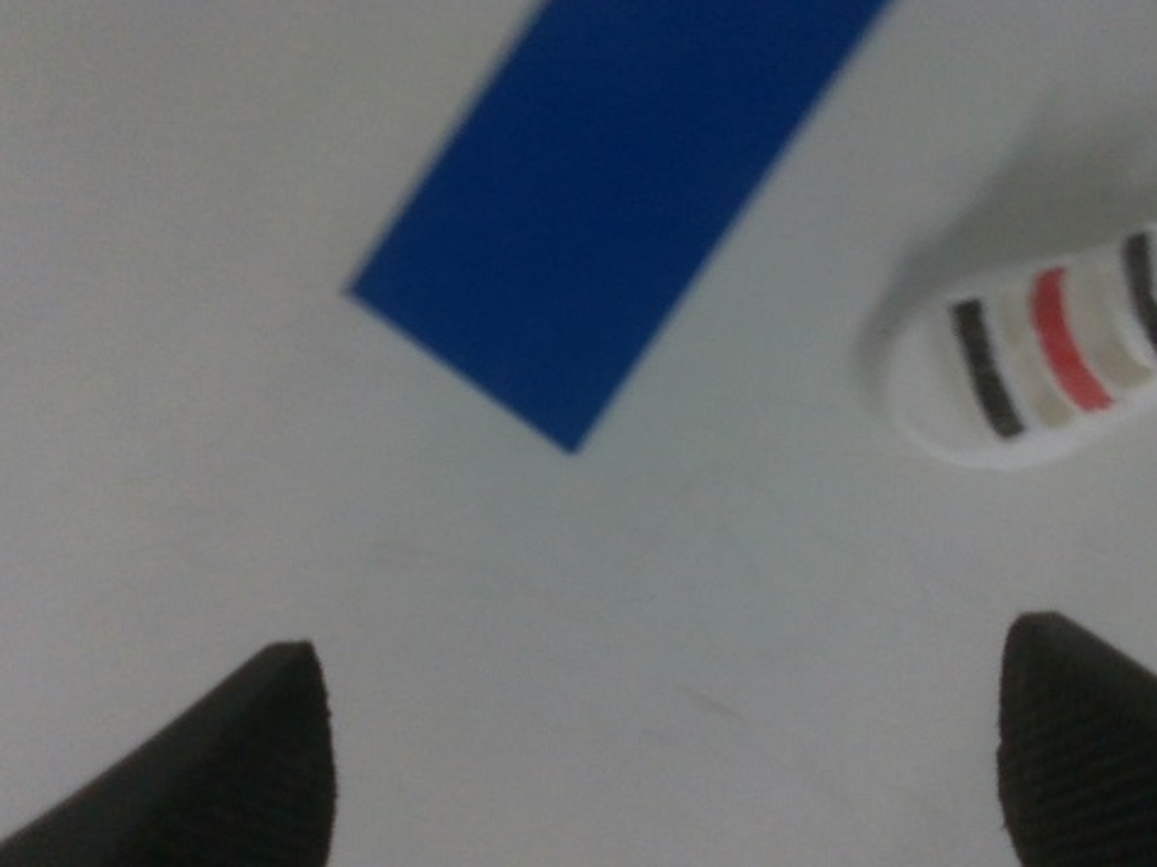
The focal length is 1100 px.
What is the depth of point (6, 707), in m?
0.386
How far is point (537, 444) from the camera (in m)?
0.357
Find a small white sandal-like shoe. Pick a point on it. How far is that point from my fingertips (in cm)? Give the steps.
Where the fingertips would meet: at (674, 716), depth ≈ 11.9 cm
Small white sandal-like shoe: at (1053, 344), depth ≈ 30.3 cm
Forward = object depth - fingertip depth = 30.3 - 11.9 = 18.4 cm
Right of the fingertips ≈ 11.0 cm
Down from the fingertips ≈ -5.4 cm
Straight-line distance = √(forward² + right² + down²) = √(18.4² + 11.0² + (-5.4)²) = 22.1 cm
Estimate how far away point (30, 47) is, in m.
0.411
